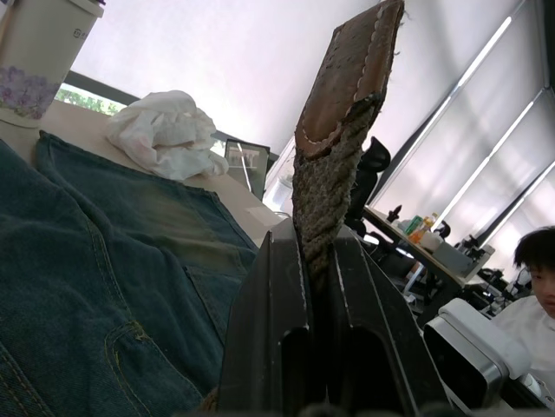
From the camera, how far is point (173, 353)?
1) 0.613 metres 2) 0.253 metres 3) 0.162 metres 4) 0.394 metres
2)
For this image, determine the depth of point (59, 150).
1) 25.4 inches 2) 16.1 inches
2)
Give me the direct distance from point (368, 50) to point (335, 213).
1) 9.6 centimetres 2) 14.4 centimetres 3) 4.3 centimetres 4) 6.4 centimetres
3)
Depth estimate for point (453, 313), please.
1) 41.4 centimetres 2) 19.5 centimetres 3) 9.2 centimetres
2)
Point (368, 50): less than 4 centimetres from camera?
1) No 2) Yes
1)
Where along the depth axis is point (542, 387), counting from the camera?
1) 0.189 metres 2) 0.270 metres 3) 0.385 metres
1)
